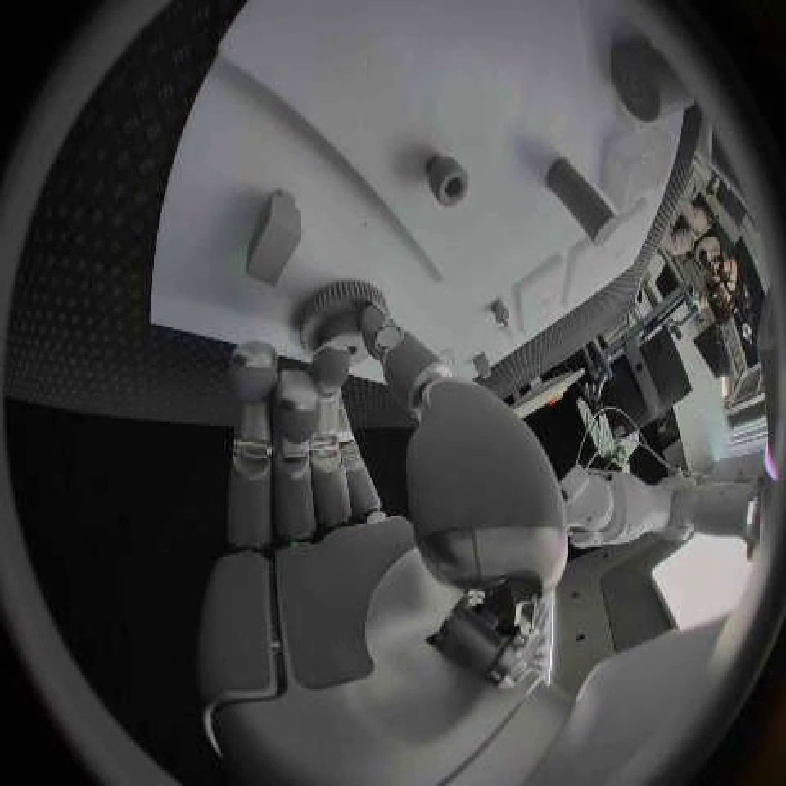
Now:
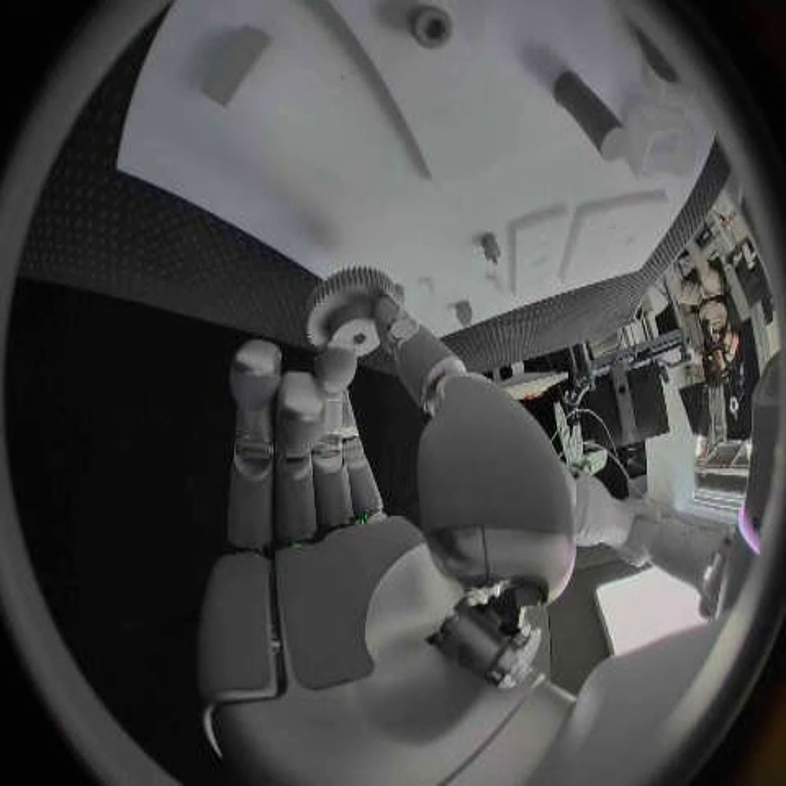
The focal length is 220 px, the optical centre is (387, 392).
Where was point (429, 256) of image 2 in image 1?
[446, 333]
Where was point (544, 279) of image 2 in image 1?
[549, 312]
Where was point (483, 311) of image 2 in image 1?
[498, 355]
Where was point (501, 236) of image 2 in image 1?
[508, 298]
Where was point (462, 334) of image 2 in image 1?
[481, 378]
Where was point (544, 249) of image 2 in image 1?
[546, 293]
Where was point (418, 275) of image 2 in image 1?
[438, 350]
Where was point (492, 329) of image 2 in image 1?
[507, 365]
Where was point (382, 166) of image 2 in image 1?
[401, 282]
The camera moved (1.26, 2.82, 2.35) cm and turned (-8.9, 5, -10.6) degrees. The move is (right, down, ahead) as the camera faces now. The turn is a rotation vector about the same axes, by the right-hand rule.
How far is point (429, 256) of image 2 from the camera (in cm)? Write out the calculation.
In image 1: (446, 333)
Lens distortion: too large to triangulate
Depth ≈ 17.5 cm
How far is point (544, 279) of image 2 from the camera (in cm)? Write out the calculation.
In image 1: (549, 312)
Lens distortion: too large to triangulate
Depth ≈ 21.0 cm
